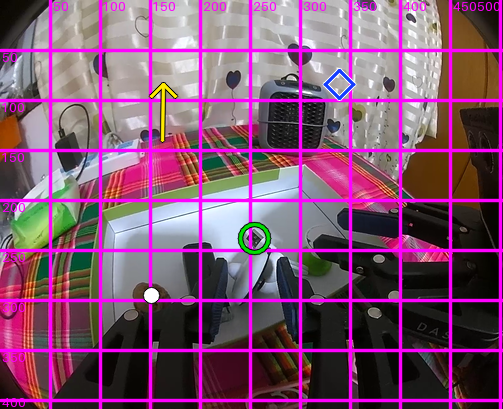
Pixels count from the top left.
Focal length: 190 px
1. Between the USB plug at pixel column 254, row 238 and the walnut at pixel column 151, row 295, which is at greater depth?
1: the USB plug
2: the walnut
1
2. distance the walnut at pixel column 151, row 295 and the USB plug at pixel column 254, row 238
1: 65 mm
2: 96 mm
2
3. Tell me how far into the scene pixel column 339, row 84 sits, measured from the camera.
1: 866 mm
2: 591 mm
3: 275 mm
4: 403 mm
4
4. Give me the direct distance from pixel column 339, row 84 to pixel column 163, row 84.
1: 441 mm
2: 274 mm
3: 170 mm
1
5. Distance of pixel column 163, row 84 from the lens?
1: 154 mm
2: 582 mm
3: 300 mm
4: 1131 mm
3
